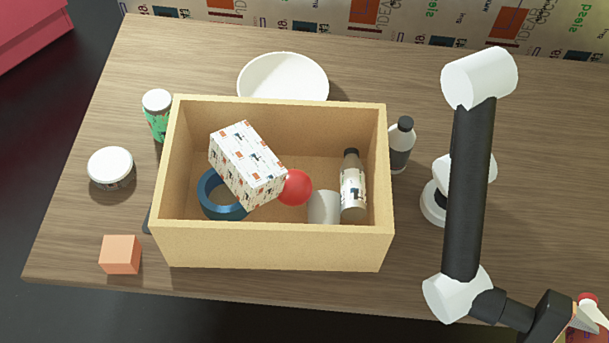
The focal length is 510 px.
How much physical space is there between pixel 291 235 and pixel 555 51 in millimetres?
855

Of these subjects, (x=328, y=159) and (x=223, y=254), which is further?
(x=328, y=159)

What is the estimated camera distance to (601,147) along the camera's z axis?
1.111 metres

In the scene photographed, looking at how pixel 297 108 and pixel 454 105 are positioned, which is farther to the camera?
pixel 297 108

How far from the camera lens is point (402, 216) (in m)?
1.007

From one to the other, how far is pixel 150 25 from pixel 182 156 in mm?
465

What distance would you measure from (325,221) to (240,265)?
173 millimetres

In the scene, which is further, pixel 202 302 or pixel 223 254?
pixel 202 302

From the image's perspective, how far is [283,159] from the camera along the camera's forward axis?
106.2 centimetres

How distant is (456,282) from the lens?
0.790 m

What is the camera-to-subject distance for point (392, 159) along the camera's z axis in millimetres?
1015

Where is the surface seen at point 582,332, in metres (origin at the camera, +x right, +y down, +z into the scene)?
(0.422, 0.244, 0.757)

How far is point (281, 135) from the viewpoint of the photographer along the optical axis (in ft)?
3.300

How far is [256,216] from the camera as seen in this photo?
3.253 feet

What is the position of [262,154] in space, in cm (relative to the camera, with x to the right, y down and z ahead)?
(-7.1, -2.9, 87.1)

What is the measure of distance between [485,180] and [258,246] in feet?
1.240

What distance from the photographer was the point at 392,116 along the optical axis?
1136 mm
